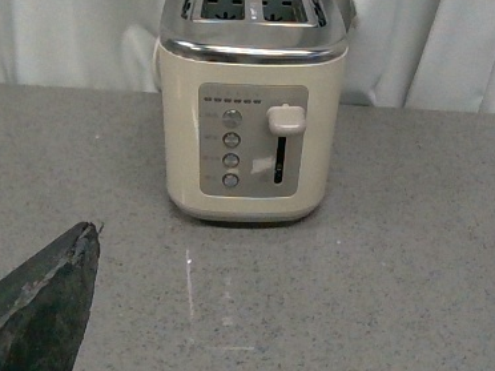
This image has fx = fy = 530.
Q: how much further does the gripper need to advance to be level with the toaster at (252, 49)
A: 291 millimeters
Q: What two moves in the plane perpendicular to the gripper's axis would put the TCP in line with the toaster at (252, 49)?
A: left by 18 millimeters and down by 67 millimeters
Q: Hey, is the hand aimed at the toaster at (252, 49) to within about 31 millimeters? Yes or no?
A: no
